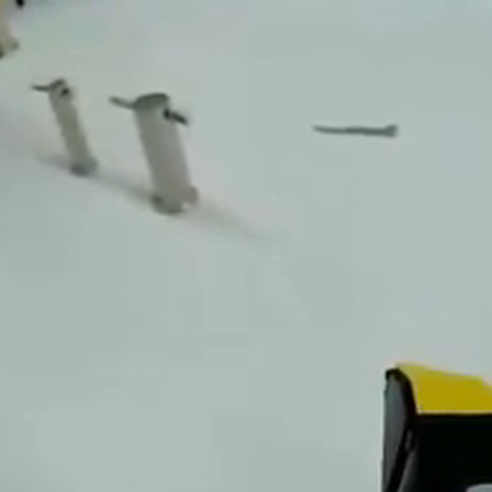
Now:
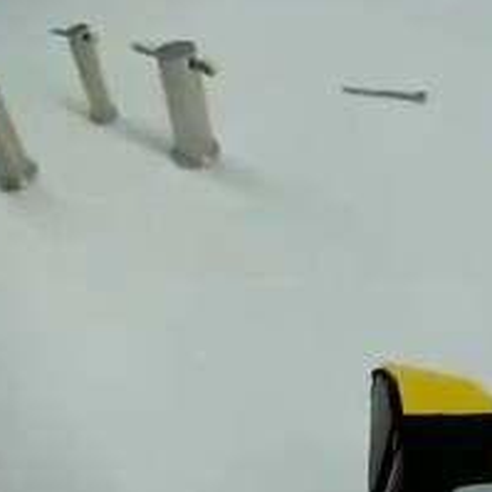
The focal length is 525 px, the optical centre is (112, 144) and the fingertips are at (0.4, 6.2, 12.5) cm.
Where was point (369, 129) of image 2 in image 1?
[342, 165]
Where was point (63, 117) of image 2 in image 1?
[44, 169]
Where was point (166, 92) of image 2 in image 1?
[144, 142]
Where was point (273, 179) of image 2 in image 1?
[250, 221]
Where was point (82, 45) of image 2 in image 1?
[61, 100]
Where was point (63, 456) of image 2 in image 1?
[55, 481]
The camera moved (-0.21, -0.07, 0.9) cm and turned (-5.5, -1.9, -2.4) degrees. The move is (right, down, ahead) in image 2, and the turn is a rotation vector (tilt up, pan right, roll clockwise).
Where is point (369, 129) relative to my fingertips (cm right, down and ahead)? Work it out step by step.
Same point in image 1: (342, 165)
Lens distortion: too large to triangulate
Depth by eye ≈ 26.0 cm
Right of the camera ≈ 13.9 cm
Down from the camera ≈ -0.9 cm
From the fingertips = (right, down, depth) − fingertips = (13.9, -0.9, 26.0) − (0.4, 6.2, 12.5) = (13.5, -7.1, 13.5) cm
Would closing now pinch that exact spot? no
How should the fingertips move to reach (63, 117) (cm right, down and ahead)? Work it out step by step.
Same point in image 1: (44, 169)
Lens distortion: small
With the camera's turn undone = (44, 169) rotated by (5.5, 1.9, 2.4) degrees = (62, 116)
Parallax in x = 62 − 63 = -1 px, too small to triangulate
Depth by eye ≈ 34.7 cm
Right of the camera = (x − centre x) × depth ÷ focal length = (63 − 112) × 34.7 ÷ 525 = -3.2 cm
Down from the camera = (y − centre y) × depth ÷ focal length = (117 − 144) × 34.7 ÷ 525 = -1.8 cm
From the fingertips = (right, down, depth) − fingertips = (-3.2, -1.8, 34.7) − (0.4, 6.2, 12.5) = (-3.6, -8.0, 22.2) cm
Would closing now pinch that exact spot? no
